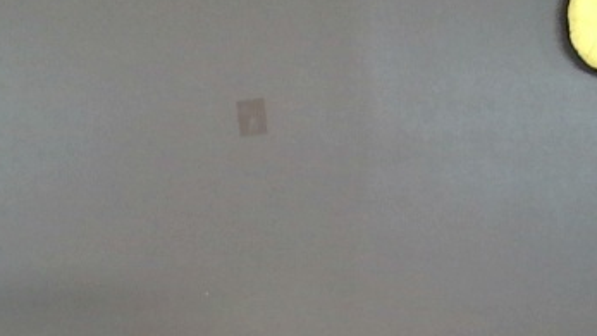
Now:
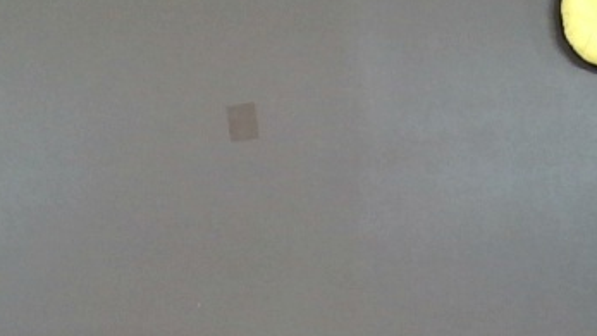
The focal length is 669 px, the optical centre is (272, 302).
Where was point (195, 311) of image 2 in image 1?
[203, 299]
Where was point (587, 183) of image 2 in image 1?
[585, 185]
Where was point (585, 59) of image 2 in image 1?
[589, 64]
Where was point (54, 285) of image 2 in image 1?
[66, 272]
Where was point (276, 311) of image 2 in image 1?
[280, 301]
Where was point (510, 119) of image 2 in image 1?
[513, 121]
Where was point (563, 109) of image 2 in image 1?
[565, 112]
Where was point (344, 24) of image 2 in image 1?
[354, 23]
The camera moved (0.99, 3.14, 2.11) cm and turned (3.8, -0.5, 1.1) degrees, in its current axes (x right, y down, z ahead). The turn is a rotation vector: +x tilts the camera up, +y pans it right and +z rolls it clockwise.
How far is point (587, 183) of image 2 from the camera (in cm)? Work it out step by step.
Match in image 1: (585, 185)
Lens distortion: small
Without the rotation = (585, 185) rotated by (-3.8, 0.5, -1.1) degrees = (587, 224)
Disparity in y = 224 - 183 = 41 px
Pixels from centre = 224 - 302 = -78 px
Depth = (focal length · move down - pixels from centre · move ahead) / disparity = (669 · 3.14 - (-78) · 2.11) / 41 = (2100.66 - (-164.58)) / 41 = 2265.24 / 41 = 55.2 cm
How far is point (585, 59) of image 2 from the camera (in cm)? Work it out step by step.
Match in image 1: (589, 64)
Lens distortion: small
Without the rotation = (589, 64) rotated by (-3.8, 0.5, -1.1) degrees = (585, 106)
Disparity in y = 106 - 59 = 47 px
Pixels from centre = 106 - 302 = -196 px
Depth = (focal length · move down - pixels from centre · move ahead) / disparity = (669 · 3.14 - (-196) · 2.11) / 47 = (2100.66 - (-413.56)) / 47 = 2514.22 / 47 = 53.5 cm
